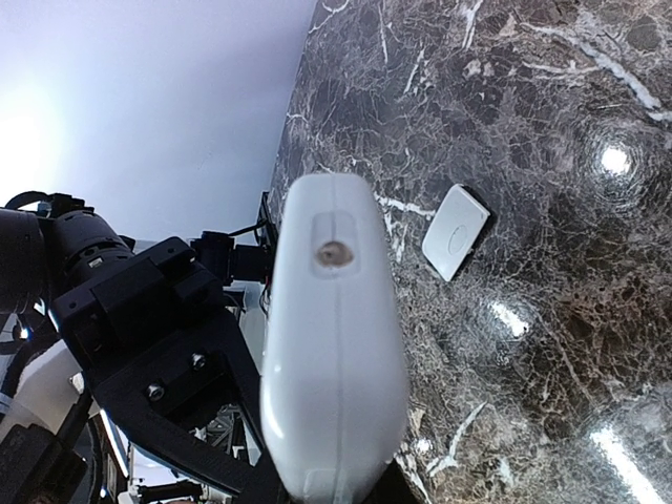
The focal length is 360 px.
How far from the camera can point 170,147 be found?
0.66 m

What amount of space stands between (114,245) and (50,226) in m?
0.05

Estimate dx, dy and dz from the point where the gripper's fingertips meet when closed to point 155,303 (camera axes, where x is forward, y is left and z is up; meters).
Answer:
(0.033, 0.065, 0.032)

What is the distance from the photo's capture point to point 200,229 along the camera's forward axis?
773 mm

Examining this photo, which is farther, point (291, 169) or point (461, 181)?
point (291, 169)

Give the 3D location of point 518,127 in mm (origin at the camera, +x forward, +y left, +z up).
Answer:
(157, -97, 63)

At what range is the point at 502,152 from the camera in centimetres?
16.7

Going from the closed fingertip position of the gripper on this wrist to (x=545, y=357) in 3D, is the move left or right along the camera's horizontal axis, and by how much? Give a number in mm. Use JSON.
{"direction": "right", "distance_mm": 96}

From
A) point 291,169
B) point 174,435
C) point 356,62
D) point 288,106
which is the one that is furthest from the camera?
point 288,106

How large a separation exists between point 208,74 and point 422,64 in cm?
49.8

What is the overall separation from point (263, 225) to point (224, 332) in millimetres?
574

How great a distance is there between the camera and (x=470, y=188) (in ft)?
0.62

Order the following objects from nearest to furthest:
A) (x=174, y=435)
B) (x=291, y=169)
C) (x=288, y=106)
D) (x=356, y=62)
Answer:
(x=174, y=435), (x=356, y=62), (x=291, y=169), (x=288, y=106)

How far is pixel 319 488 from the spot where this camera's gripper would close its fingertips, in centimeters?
4.5

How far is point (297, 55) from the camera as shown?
60.7cm

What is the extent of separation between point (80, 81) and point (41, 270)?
0.61 metres

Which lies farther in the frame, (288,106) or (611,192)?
(288,106)

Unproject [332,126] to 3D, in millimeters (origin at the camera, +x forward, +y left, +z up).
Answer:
(408, -8, 149)

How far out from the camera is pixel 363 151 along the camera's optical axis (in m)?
0.32

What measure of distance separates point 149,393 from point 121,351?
0.79 inches

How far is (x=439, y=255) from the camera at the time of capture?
206 millimetres

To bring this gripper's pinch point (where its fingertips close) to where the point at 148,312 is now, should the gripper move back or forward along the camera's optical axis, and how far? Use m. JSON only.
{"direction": "forward", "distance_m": 0.030}

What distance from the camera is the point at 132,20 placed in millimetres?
501

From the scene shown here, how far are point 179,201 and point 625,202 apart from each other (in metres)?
0.76

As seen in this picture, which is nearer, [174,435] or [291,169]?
[174,435]

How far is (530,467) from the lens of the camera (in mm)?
127

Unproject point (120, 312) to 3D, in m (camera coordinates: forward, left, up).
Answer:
(0.114, 0.074, -0.021)
